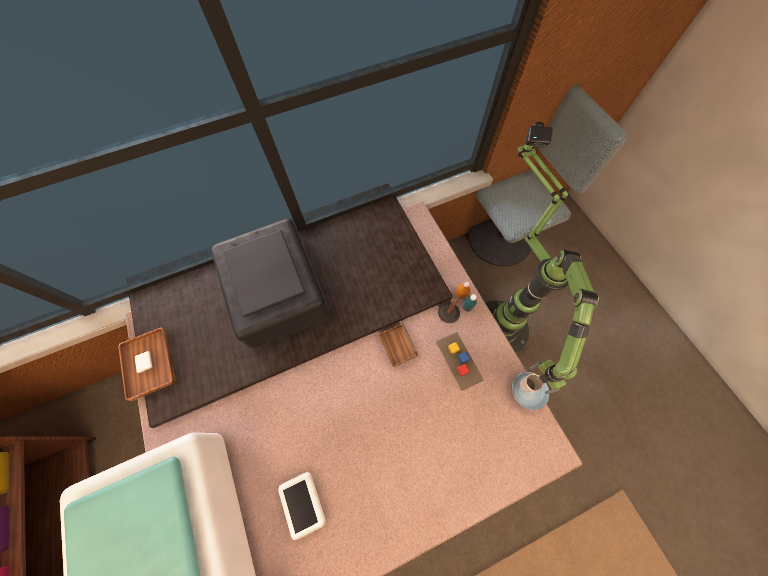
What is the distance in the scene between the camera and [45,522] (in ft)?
6.608

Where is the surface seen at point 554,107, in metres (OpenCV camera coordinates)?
(0.962, -1.019, 1.928)

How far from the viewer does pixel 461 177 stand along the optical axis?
2.210 metres

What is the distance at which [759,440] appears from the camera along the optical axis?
2.224 meters

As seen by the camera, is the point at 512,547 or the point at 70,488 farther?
the point at 512,547

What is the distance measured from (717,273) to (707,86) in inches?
43.38

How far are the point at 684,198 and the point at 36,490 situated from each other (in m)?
4.405

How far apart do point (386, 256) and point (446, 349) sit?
2.021 ft

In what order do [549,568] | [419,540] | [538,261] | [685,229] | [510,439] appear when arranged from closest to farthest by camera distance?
[419,540]
[510,439]
[549,568]
[685,229]
[538,261]

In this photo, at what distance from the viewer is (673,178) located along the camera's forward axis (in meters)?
2.177

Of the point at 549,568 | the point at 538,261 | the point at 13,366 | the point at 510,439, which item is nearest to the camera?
the point at 510,439

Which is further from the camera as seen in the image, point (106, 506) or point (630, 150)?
point (630, 150)

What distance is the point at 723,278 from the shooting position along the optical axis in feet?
6.990

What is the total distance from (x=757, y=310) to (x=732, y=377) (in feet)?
1.883

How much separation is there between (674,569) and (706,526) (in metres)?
0.332

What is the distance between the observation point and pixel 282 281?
1606 mm

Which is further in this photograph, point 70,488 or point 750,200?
point 750,200

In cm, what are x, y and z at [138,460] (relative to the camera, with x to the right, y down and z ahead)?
(-93.6, 65.8, 130.3)

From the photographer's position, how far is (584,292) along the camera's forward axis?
1262 millimetres

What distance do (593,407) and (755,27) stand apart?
7.129 feet

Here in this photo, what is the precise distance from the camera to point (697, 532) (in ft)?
6.659

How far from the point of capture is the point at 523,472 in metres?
1.515

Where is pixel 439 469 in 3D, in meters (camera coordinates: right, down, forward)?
(0.248, 0.810, 1.523)
